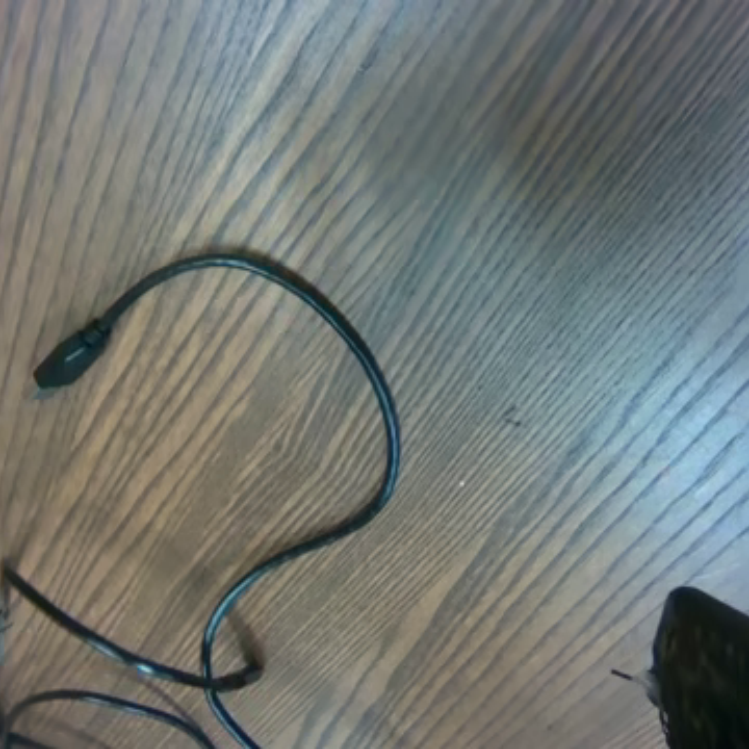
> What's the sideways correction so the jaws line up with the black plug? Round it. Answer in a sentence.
Lining my fingers up with the black plug takes a sideways move of 11 cm to the left.
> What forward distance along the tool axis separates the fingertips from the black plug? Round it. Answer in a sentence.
Projected onto the approach axis, the distance from the fingertips to the black plug comes to 18 cm.
